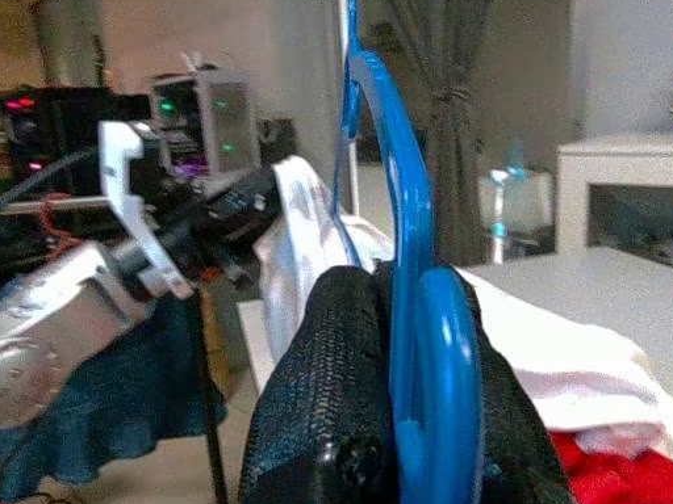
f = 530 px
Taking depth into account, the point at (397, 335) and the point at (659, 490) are 13.8 inches apart.
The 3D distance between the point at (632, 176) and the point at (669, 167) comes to 2.6 inches.
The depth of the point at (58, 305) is 13.4 inches.
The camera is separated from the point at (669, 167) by 40.0 inches.
